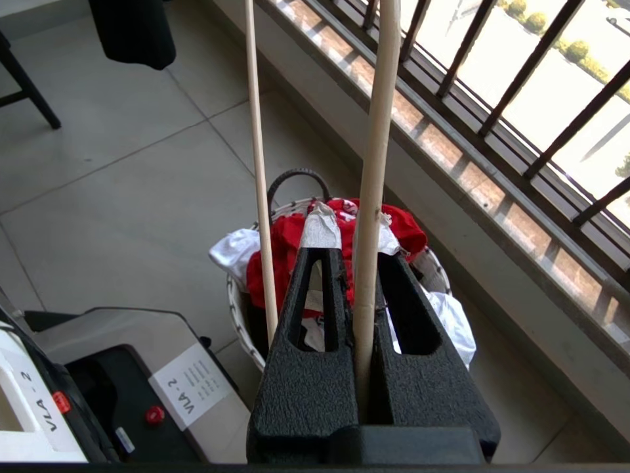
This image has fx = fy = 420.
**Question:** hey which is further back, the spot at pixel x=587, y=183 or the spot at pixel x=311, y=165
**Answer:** Looks like the spot at pixel x=311, y=165.

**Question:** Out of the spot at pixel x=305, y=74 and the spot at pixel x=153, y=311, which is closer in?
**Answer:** the spot at pixel x=153, y=311

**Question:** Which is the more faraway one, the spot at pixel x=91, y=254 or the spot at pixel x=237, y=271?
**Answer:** The spot at pixel x=91, y=254, by depth.

